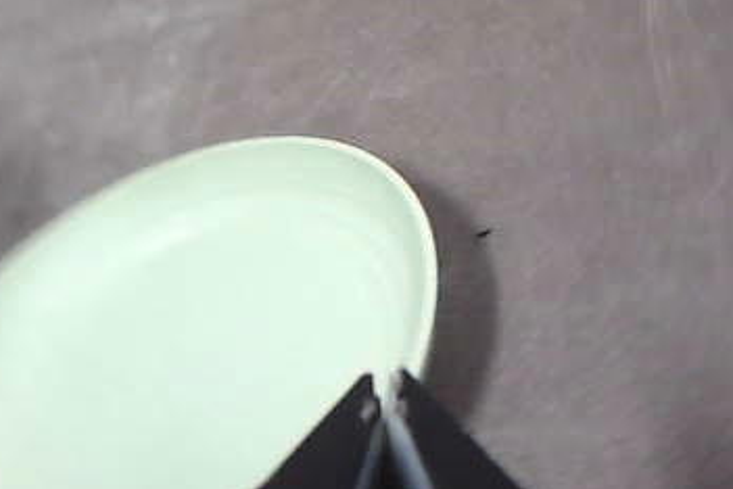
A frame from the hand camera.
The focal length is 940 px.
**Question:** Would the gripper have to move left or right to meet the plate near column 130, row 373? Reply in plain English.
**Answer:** Relative to the end effector, the plate near column 130, row 373 falls on the left.

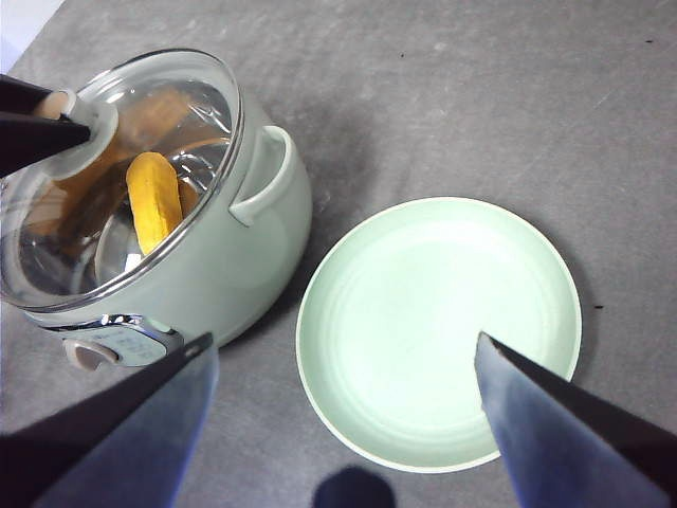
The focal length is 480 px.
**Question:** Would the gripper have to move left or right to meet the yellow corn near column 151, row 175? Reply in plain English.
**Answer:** Relative to the end effector, the yellow corn near column 151, row 175 falls on the left.

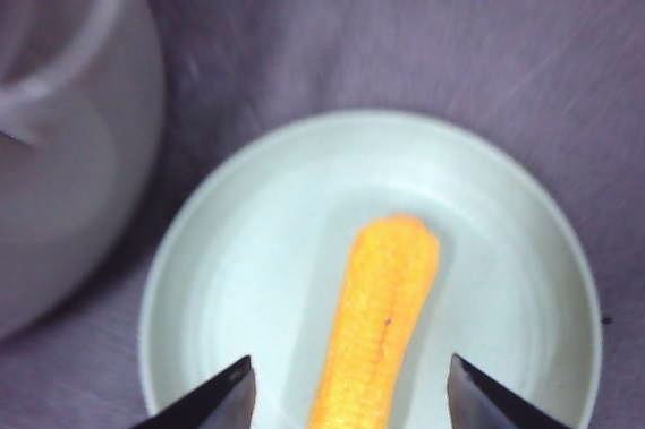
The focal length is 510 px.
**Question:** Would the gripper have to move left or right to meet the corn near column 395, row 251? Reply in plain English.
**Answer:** Relative to the end effector, the corn near column 395, row 251 falls on the right.

